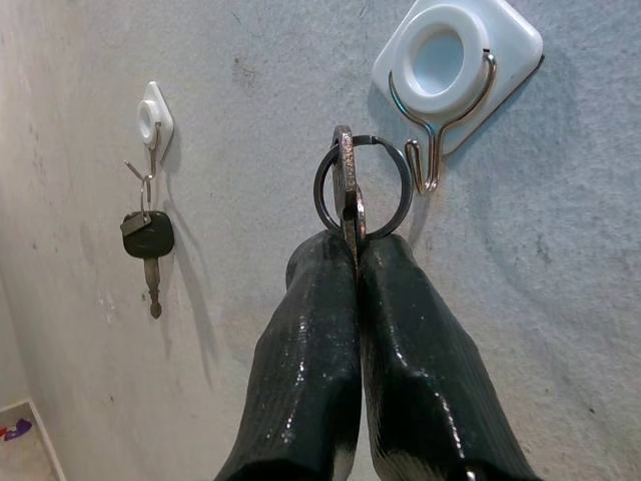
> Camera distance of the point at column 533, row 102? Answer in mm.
106 mm
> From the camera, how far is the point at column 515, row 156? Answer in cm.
11.2 cm
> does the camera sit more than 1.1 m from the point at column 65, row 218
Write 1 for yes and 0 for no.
0
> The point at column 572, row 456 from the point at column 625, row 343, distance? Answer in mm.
41 mm
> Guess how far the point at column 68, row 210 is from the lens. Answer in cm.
50.8 cm
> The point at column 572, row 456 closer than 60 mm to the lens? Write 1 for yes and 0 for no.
0
